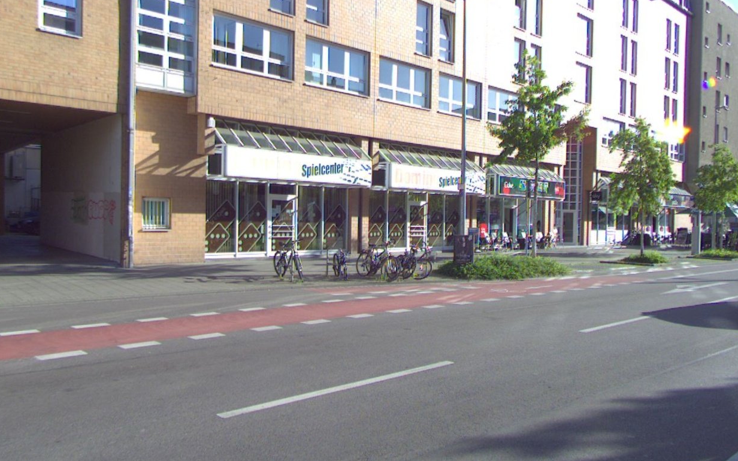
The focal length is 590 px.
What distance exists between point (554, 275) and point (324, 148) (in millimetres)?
9580

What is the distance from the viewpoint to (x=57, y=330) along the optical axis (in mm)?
8049

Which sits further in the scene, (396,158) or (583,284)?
(396,158)

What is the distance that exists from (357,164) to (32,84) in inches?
456

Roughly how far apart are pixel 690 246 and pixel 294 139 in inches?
1193

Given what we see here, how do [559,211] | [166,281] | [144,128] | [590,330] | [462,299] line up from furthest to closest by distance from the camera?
[559,211], [144,128], [166,281], [462,299], [590,330]

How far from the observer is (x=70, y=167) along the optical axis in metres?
19.9

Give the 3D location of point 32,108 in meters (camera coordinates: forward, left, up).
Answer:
(16.57, 9.86, 3.46)

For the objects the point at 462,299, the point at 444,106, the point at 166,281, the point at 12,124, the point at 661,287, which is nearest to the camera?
the point at 462,299

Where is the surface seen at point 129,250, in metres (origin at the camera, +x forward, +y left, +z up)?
(16.78, 6.97, -0.56)

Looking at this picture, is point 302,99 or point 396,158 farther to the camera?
point 396,158

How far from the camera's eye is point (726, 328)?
9.45 meters

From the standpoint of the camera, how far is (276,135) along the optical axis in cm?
2089

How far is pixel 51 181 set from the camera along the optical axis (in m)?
21.5

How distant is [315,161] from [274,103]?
2478 millimetres

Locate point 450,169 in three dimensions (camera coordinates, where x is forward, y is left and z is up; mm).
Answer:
(26757, -3528, 2600)

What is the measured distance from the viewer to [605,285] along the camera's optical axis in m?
16.4

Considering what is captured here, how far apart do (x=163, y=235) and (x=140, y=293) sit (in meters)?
6.28

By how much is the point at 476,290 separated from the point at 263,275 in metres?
5.75

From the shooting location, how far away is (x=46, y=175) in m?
22.0

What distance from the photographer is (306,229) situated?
22.9 meters

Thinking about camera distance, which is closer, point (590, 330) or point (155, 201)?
point (590, 330)

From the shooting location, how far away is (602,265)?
2411 centimetres
